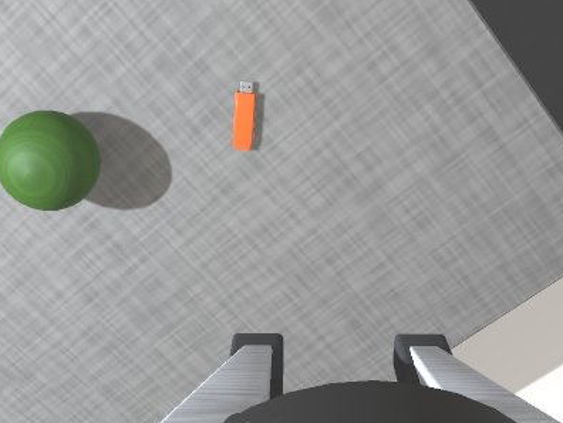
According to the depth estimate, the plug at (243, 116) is 0.414 m from the camera.
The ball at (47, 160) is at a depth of 0.373 m.
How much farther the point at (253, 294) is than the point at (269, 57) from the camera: 0.062 m.
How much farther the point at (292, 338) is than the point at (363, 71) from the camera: 0.073 m.
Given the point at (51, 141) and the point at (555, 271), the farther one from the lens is the point at (555, 271).
